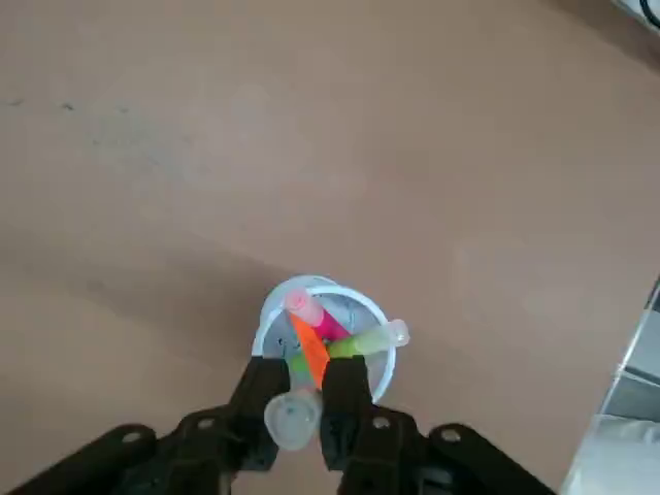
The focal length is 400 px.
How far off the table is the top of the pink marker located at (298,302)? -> 3.9 in
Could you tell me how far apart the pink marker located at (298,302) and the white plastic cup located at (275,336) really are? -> 1.4 in
